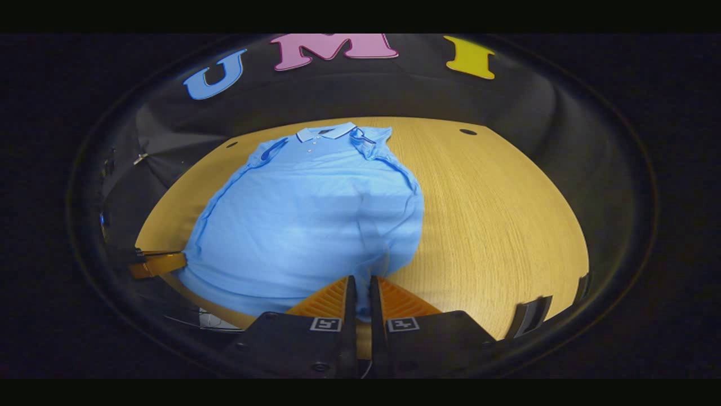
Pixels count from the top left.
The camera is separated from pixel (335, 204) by 0.237 m.
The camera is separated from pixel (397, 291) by 0.115 m.
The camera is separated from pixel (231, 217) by 0.227 m.
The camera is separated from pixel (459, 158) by 0.311 m.
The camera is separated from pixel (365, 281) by 0.146 m.
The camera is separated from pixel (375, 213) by 0.221 m.
